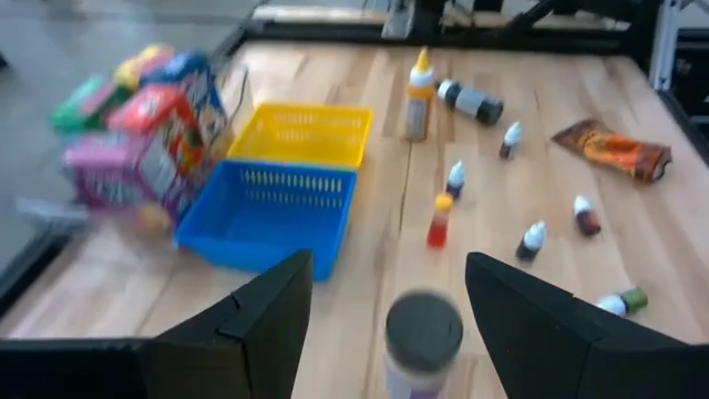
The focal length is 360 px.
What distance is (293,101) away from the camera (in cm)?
57.2

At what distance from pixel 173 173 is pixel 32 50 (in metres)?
3.461

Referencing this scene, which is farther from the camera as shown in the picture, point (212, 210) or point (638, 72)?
point (638, 72)

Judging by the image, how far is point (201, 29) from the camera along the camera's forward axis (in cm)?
280.4

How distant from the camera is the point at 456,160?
46.5 cm

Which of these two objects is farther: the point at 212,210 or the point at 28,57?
the point at 28,57

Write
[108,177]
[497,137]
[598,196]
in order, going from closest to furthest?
[108,177]
[598,196]
[497,137]

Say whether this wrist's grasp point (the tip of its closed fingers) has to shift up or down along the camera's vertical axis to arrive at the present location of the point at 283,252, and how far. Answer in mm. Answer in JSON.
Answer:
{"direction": "down", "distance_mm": 24}

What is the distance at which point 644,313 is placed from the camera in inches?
12.51

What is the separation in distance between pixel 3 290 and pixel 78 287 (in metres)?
0.061

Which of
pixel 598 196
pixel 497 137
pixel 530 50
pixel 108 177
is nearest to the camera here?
pixel 108 177

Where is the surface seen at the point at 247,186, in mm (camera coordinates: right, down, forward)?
(-126, -18, 410)

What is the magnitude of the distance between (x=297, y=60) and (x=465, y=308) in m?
0.535

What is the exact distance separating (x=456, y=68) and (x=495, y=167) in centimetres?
25.4

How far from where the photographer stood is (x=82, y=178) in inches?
11.98

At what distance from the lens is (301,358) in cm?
30.4

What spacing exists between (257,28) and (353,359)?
67.9 centimetres

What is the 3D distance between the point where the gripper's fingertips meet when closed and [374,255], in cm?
26.5

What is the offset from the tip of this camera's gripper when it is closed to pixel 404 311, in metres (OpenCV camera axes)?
(0.018, 0.045, 0.102)

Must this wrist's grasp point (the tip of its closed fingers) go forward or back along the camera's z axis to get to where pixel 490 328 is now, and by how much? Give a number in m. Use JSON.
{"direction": "back", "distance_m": 0.019}

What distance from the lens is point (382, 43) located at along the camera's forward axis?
2.252 ft

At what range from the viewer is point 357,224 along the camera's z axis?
40.0 cm

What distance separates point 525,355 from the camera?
7.6 centimetres

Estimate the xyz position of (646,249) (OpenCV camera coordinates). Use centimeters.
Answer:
(29.4, 4.8, 36.2)

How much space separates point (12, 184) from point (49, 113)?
0.621 m

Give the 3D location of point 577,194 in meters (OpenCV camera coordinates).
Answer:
(0.257, -0.010, 0.416)

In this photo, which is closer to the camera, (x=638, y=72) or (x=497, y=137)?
(x=497, y=137)
